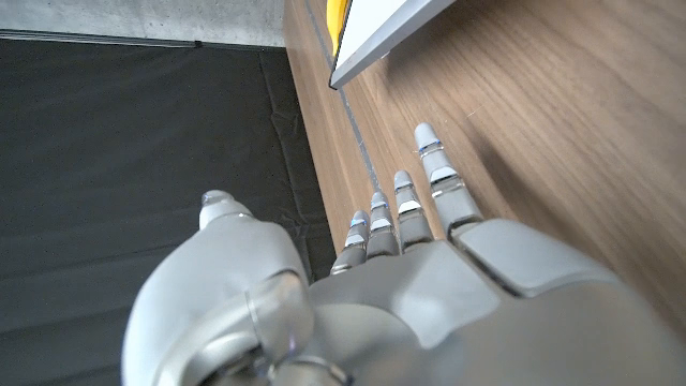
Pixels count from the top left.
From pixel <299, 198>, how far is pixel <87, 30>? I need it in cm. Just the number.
88.0

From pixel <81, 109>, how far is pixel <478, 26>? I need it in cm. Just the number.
93.0

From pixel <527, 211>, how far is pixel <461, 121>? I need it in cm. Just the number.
10.2

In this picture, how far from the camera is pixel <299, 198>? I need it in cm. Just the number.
63.8

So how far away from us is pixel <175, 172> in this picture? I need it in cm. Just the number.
60.5

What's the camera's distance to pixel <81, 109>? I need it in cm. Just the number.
64.6

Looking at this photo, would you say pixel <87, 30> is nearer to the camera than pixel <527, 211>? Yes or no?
no

